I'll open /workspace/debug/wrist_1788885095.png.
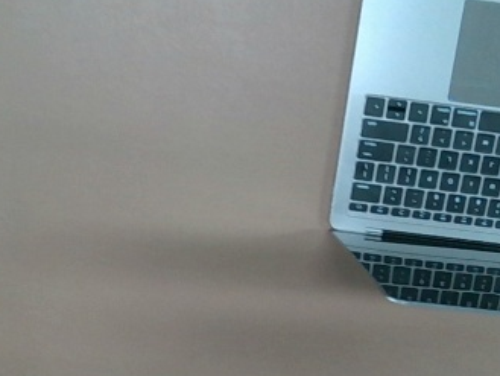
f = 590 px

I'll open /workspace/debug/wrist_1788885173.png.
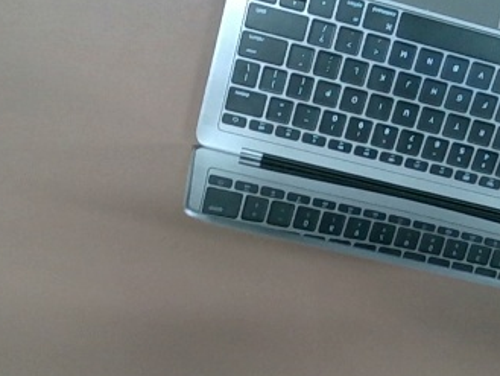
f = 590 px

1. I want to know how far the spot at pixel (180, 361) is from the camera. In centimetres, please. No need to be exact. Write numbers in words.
Forty-four centimetres.
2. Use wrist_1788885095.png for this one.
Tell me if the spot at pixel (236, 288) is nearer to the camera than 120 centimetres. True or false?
True.
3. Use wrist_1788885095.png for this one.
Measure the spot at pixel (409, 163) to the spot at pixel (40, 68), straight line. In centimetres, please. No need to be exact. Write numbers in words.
Thirty-three centimetres.
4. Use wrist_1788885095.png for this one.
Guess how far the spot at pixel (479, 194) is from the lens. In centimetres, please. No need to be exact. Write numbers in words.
Fifty-two centimetres.
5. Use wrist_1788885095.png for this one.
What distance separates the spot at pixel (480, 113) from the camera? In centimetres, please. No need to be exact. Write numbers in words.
Fifty-one centimetres.
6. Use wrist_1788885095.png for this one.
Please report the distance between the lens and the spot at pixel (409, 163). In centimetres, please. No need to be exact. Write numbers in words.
Fifty-two centimetres.
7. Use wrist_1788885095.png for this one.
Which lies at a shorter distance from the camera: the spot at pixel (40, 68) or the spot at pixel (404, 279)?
The spot at pixel (404, 279).
